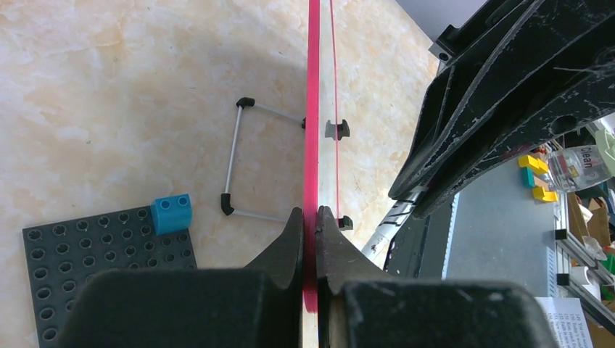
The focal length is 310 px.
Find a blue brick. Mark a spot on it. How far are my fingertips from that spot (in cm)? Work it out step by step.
Where the fingertips would meet: pixel (312, 214), depth ≈ 14.9 cm
Blue brick: pixel (172, 208), depth ≈ 29.2 cm
Forward = object depth - fingertip depth = 29.2 - 14.9 = 14.3 cm
Right of the fingertips ≈ -13.1 cm
Down from the fingertips ≈ 1.3 cm
Straight-line distance = sqrt(forward^2 + right^2 + down^2) = sqrt(14.3^2 + (-13.1)^2 + 1.3^2) = 19.4 cm
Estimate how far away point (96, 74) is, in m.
0.327
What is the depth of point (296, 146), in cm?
44.4
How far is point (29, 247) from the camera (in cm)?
25.4
